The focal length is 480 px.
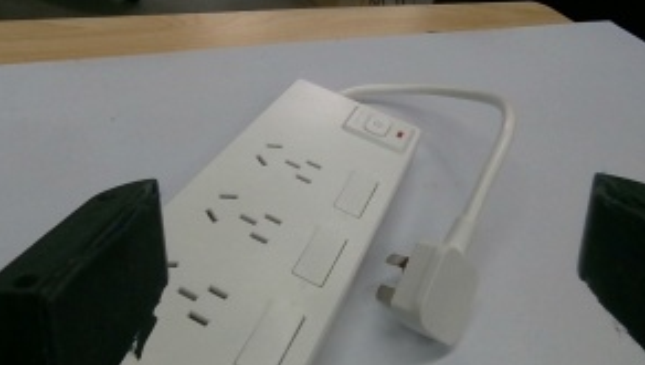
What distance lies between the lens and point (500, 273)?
0.826 feet

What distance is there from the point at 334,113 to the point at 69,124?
0.493 feet

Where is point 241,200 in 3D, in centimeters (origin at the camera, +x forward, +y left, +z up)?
(21.9, 3.7, -0.8)

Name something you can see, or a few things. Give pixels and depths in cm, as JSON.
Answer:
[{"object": "power strip", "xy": [268, 246], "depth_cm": 20.2}]

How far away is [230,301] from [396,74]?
0.257 m

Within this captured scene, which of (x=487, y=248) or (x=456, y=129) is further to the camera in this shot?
(x=456, y=129)

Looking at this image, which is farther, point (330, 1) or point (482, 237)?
point (330, 1)

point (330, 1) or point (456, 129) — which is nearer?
point (456, 129)

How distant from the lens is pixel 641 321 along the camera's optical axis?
78mm

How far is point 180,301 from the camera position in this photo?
0.176 metres

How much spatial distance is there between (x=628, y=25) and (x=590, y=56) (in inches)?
25.95

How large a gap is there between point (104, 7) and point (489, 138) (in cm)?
162.2

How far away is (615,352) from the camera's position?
230mm

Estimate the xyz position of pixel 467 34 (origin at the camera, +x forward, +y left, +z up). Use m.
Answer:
(0.466, -0.142, 0.145)

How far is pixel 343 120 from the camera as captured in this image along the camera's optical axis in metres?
0.278

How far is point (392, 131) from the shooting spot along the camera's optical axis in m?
0.279

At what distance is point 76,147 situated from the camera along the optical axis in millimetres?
257

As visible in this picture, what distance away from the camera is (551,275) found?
0.258 metres
